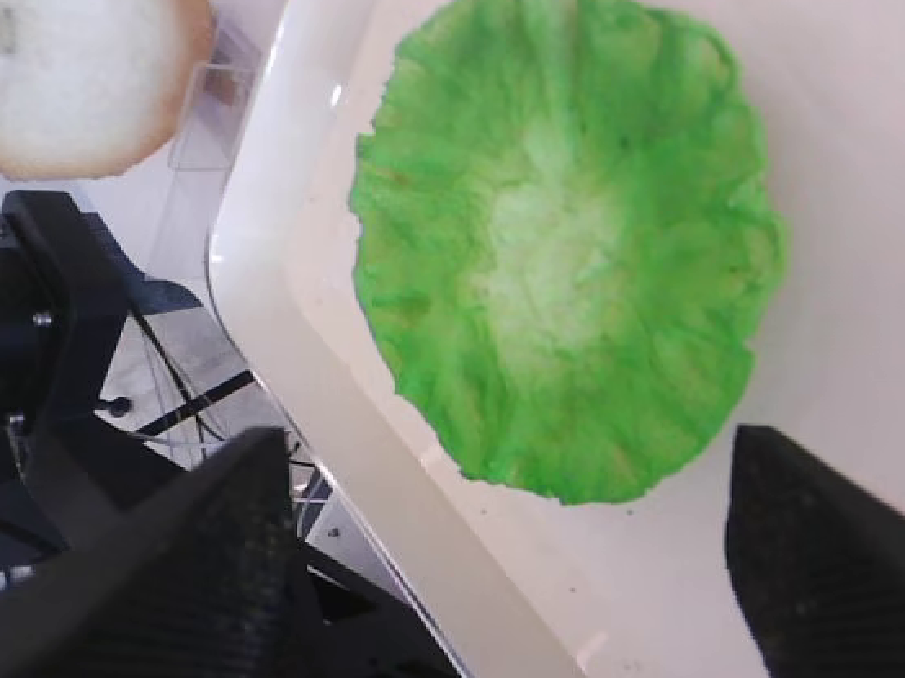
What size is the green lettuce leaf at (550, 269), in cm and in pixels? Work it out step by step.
Real size ≈ 11.8 cm
Edge pixels: (483, 479), (636, 2)
Apparent size = √((636 − 483)² + (479 − 2)²) = 501 px
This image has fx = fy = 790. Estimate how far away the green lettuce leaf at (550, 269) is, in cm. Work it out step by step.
Distance = focal length × real size / apparent size = 790 × 11.8 / 501 = 18.6 cm
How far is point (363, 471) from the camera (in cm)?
25.2
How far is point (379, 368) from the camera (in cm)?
26.8
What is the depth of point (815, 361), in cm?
17.3
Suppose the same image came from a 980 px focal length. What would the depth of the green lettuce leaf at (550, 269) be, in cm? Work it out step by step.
Distance = focal length × real size / apparent size = 980 × 11.8 / 501 = 23.1 cm
